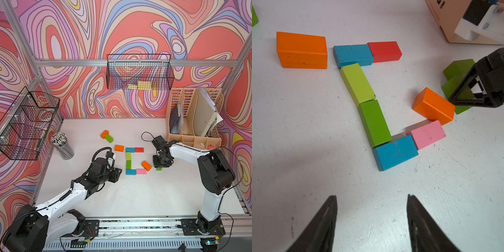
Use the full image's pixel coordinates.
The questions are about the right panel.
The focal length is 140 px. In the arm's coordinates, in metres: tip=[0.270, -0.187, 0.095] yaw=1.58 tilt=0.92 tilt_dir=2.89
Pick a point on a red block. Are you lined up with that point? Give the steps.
Red block: pixel (384, 52)
Going straight down, the gripper lands at: (348, 197)
Offset right in the image ≈ 0.045 m
Offset up in the image ≈ 0.212 m
Image right, in the arm's axes = (cos(yaw), sin(yaw)) = (cos(1.58), sin(1.58)) = (-0.009, 1.000)
Image up, in the arm's axes = (-sin(yaw), cos(yaw)) = (-1.000, -0.009)
Move = offset right × image right + offset up × image up = 0.045 × (-0.009, 1.000) + 0.212 × (-1.000, -0.009) = (-0.212, 0.043) m
Goal = tip + move = (0.270, -0.187) + (-0.212, 0.043) = (0.058, -0.144) m
Length of the move = √((-0.212)² + 0.043²) = 0.216 m
Lined up (within 0.02 m)? 0.216 ≥ 0.02, so no
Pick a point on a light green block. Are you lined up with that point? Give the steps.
Light green block: pixel (357, 84)
Going straight down, the gripper lands at: (348, 197)
Offset right in the image ≈ 0.000 m
Offset up in the image ≈ 0.140 m
Image right, in the arm's axes = (cos(yaw), sin(yaw)) = (cos(1.58), sin(1.58)) = (-0.009, 1.000)
Image up, in the arm's axes = (-sin(yaw), cos(yaw)) = (-1.000, -0.009)
Move = offset right × image right + offset up × image up = 0.000 × (-0.009, 1.000) + 0.140 × (-1.000, -0.009) = (-0.140, -0.001) m
Goal = tip + move = (0.270, -0.187) + (-0.140, -0.001) = (0.130, -0.188) m
Length of the move = √((-0.140)² + (-0.001)²) = 0.140 m
Lined up (within 0.02 m)? 0.140 ≥ 0.02, so no
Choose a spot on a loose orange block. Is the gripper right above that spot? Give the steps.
Loose orange block: pixel (301, 49)
Going straight down, the gripper lands at: (348, 197)
Offset right in the image ≈ -0.077 m
Offset up in the image ≈ 0.162 m
Image right, in the arm's axes = (cos(yaw), sin(yaw)) = (cos(1.58), sin(1.58)) = (-0.009, 1.000)
Image up, in the arm's axes = (-sin(yaw), cos(yaw)) = (-1.000, -0.009)
Move = offset right × image right + offset up × image up = -0.077 × (-0.009, 1.000) + 0.162 × (-1.000, -0.009) = (-0.161, -0.078) m
Goal = tip + move = (0.270, -0.187) + (-0.161, -0.078) = (0.109, -0.265) m
Length of the move = √((-0.161)² + (-0.078)²) = 0.179 m
Lined up (within 0.02 m)? 0.179 ≥ 0.02, so no
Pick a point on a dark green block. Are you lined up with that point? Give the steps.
Dark green block: pixel (374, 123)
Going straight down, the gripper lands at: (348, 197)
Offset right in the image ≈ 0.028 m
Offset up in the image ≈ 0.086 m
Image right, in the arm's axes = (cos(yaw), sin(yaw)) = (cos(1.58), sin(1.58)) = (-0.009, 1.000)
Image up, in the arm's axes = (-sin(yaw), cos(yaw)) = (-1.000, -0.009)
Move = offset right × image right + offset up × image up = 0.028 × (-0.009, 1.000) + 0.086 × (-1.000, -0.009) = (-0.086, 0.027) m
Goal = tip + move = (0.270, -0.187) + (-0.086, 0.027) = (0.184, -0.160) m
Length of the move = √((-0.086)² + 0.027²) = 0.090 m
Lined up (within 0.02 m)? 0.090 ≥ 0.02, so no
